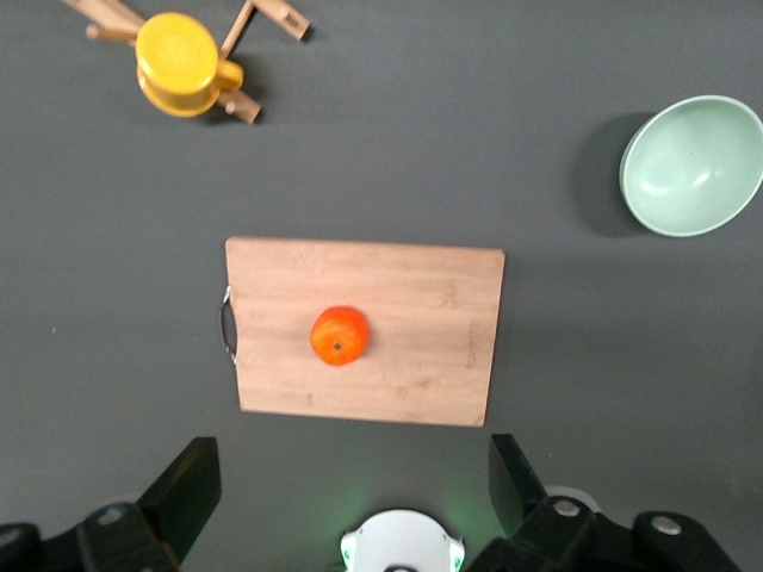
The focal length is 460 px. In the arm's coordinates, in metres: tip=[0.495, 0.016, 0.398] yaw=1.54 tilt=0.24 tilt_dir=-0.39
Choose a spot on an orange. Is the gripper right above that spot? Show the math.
Orange: at (340, 333)
Going straight down, the gripper lands at: (403, 239)
Offset right in the picture ≈ -0.070 m
Offset up in the picture ≈ -0.094 m
Picture right, in the arm's axes = (cos(yaw), sin(yaw)) = (cos(1.54), sin(1.54)) = (0.031, 1.000)
Picture up, in the arm's axes = (-sin(yaw), cos(yaw)) = (-1.000, 0.031)
Move = offset right · picture right + offset up · picture up = -0.070 · (0.031, 1.000) + (-0.094) · (-1.000, 0.031) = (0.092, -0.073) m
Target = tip + move = (0.495, 0.016) + (0.092, -0.073) = (0.587, -0.057) m
Length of the move = √(0.092² + (-0.073)²) = 0.117 m
Lined up (within 0.02 m)? 0.117 ≥ 0.02, so no
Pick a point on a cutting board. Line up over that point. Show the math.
Cutting board: at (427, 298)
Going straight down, the gripper lands at: (403, 239)
Offset right in the picture ≈ 0.028 m
Offset up in the picture ≈ -0.071 m
Picture right, in the arm's axes = (cos(yaw), sin(yaw)) = (cos(1.54), sin(1.54)) = (0.031, 1.000)
Picture up, in the arm's axes = (-sin(yaw), cos(yaw)) = (-1.000, 0.031)
Move = offset right · picture right + offset up · picture up = 0.028 · (0.031, 1.000) + (-0.071) · (-1.000, 0.031) = (0.072, 0.026) m
Target = tip + move = (0.495, 0.016) + (0.072, 0.026) = (0.567, 0.042) m
Length of the move = √(0.072² + 0.026²) = 0.077 m
Already lined up (within 0.02 m)? 0.077 ≥ 0.02, so no
